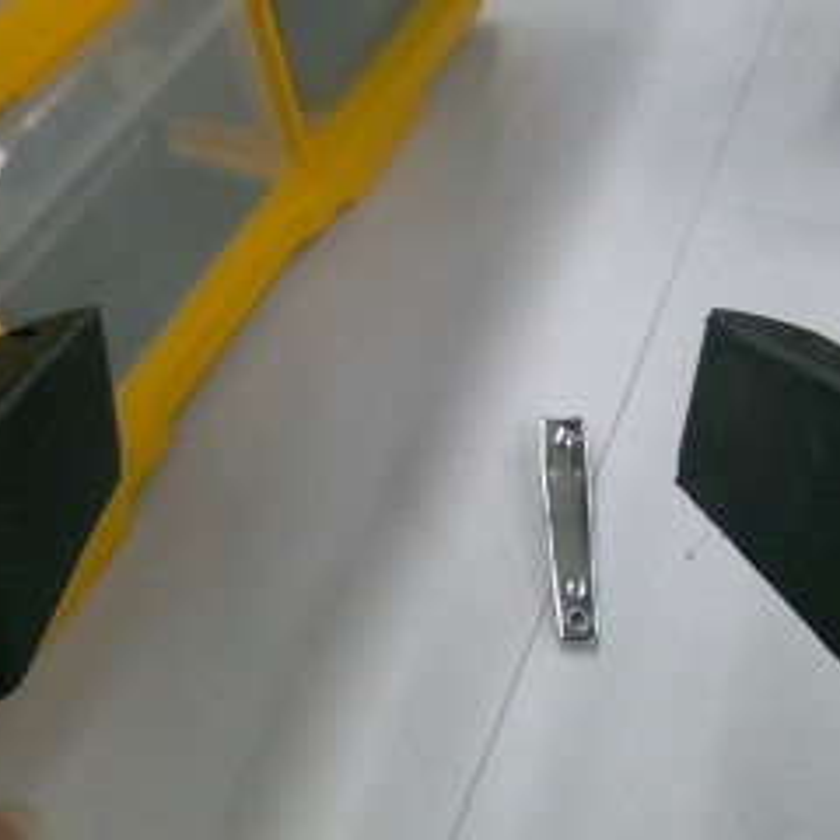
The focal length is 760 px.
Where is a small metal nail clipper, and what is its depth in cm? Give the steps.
Pixel: (568, 526)
Opposite edges: (561, 417), (577, 637)
Span in the image = √((577 - 561)² + (637 - 417)²) = 221 px
Actual span ≈ 5.6 cm
Distance from the camera = focal length · actual span / span in the image = 760 · 5.6 / 221 = 19.3 cm
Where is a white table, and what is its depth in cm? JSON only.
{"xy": [344, 698], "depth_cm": 18.1}
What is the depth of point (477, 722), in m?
0.173
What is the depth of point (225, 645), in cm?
19.3
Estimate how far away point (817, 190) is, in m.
0.244
